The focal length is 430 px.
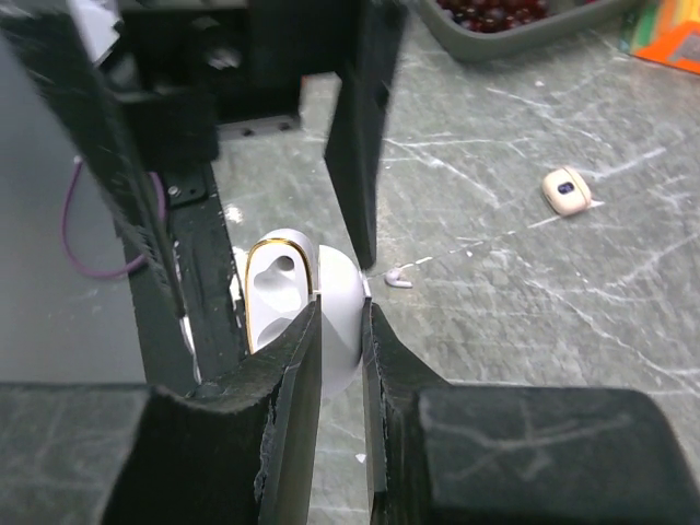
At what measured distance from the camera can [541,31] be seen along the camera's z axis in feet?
1.702

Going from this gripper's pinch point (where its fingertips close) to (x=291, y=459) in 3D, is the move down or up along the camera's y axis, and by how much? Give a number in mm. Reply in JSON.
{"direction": "down", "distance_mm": 18}

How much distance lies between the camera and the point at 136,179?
0.164m

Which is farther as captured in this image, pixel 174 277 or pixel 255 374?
pixel 174 277

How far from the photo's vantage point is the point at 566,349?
0.450 metres

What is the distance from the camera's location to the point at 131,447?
32 millimetres

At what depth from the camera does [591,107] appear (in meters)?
0.542

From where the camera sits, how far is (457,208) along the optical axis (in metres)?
0.504

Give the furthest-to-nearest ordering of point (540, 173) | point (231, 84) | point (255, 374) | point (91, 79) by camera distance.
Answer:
point (540, 173) > point (231, 84) > point (91, 79) > point (255, 374)

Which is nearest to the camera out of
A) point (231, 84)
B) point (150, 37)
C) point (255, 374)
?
point (255, 374)

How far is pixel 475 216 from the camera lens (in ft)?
1.641

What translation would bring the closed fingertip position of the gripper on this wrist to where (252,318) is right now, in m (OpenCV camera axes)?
(-0.032, 0.002, 0.003)

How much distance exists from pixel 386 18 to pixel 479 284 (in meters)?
0.355

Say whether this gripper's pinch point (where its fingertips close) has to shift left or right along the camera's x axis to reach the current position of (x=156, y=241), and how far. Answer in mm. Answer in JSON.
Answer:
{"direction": "left", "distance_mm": 76}

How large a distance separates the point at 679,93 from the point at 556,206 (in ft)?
0.814

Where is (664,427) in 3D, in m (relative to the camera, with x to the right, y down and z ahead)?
(0.023, 0.013, 0.032)

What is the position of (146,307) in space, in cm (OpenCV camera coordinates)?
(-23.4, 5.2, 47.2)

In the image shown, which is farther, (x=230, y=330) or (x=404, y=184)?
(x=404, y=184)

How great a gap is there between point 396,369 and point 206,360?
0.410 metres

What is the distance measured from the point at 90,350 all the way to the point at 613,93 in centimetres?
69.7

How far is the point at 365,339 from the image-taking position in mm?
108

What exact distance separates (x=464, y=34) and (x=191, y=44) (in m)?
0.427

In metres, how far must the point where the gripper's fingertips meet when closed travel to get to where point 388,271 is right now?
0.327

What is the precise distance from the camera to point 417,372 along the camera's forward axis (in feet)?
0.282

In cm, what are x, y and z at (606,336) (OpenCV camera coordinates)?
(26.4, 8.1, 45.3)

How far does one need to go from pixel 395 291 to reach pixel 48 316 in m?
0.387

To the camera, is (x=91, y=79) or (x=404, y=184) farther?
(x=404, y=184)
